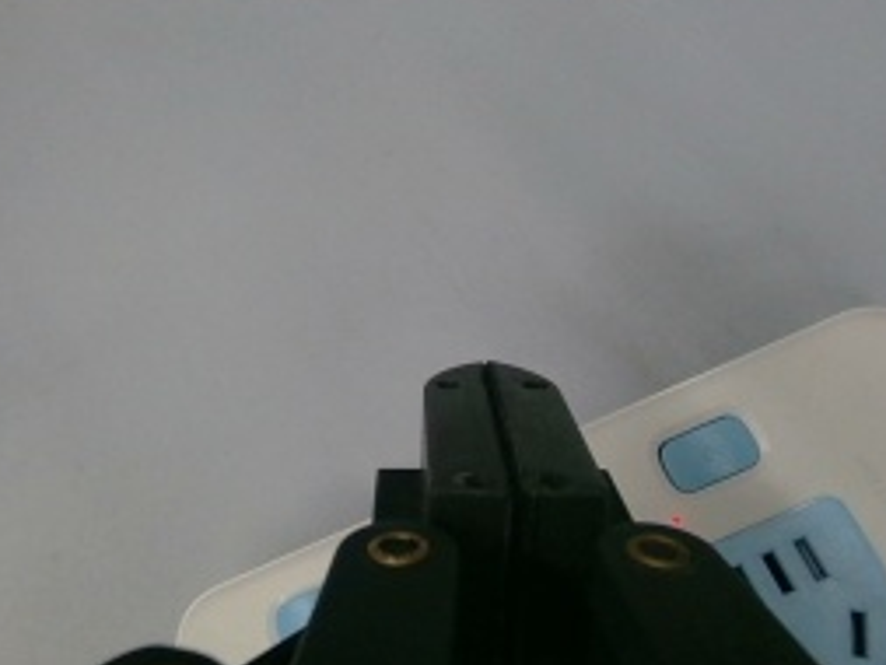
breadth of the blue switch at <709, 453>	1.1 cm
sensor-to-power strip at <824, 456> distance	14.4 cm
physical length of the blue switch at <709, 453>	1.8 cm
